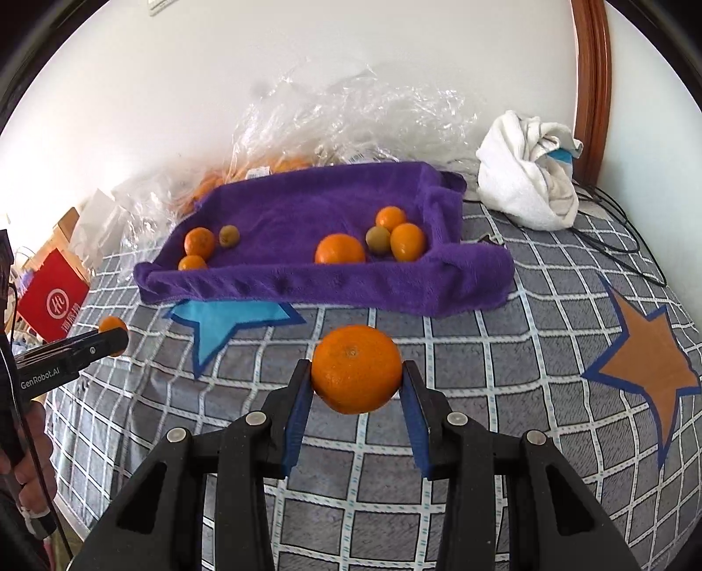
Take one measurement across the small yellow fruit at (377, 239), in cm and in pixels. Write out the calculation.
Physical span ≈ 2.8 cm
Edge pixels: (377, 255), (378, 225)
Span in the image = √((378 − 377)² + (255 − 225)²) = 30 px
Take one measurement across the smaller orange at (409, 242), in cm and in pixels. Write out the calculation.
Physical span ≈ 3.2 cm
Edge pixels: (390, 242), (426, 242)
Span in the image = 426 − 390 = 36 px
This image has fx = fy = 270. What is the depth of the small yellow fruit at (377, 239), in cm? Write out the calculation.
Distance = focal length × physical span ÷ span in the image = 270 × 2.8 ÷ 30 = 25.2 cm
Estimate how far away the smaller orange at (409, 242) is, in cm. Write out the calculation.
Distance = focal length × physical span ÷ span in the image = 270 × 3.2 ÷ 36 = 24.0 cm
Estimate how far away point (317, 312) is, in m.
0.224
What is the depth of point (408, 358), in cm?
18.2
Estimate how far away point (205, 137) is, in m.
0.425
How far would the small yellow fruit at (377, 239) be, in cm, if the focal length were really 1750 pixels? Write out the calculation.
Distance = focal length × physical span ÷ span in the image = 1750 × 2.8 ÷ 30 = 163.3 cm
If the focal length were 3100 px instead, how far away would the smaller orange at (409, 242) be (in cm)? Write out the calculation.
Distance = focal length × physical span ÷ span in the image = 3100 × 3.2 ÷ 36 = 275.6 cm
